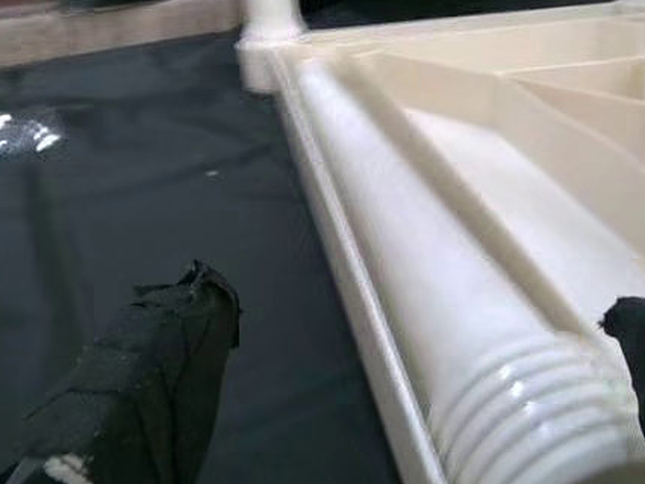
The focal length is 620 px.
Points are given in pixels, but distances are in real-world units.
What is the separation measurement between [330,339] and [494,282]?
3.33 inches

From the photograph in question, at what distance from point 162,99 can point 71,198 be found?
0.158 meters

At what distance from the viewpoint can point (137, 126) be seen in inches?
16.89

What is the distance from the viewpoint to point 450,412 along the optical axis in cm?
11.7

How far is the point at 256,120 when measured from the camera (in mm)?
417

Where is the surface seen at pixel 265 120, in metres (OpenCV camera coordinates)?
(-0.037, -0.080, 0.416)

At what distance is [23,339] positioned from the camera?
0.241 meters

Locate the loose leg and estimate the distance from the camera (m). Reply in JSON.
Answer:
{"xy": [461, 312], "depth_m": 0.139}

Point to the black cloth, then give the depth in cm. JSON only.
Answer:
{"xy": [82, 220], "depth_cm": 31.9}

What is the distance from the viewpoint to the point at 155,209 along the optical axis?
0.321 meters

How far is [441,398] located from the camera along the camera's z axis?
11.9 centimetres

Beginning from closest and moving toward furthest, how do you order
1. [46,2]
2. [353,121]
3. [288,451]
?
1. [288,451]
2. [353,121]
3. [46,2]

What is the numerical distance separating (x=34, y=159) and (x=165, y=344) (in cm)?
35.7

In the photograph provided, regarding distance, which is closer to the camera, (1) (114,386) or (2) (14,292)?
(1) (114,386)

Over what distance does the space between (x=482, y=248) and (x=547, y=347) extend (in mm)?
48

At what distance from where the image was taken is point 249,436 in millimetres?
187

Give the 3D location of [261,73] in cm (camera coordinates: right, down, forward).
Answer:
(-4.3, -12.1, 45.0)

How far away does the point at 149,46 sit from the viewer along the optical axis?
0.634 metres

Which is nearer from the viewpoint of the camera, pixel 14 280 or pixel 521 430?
pixel 521 430
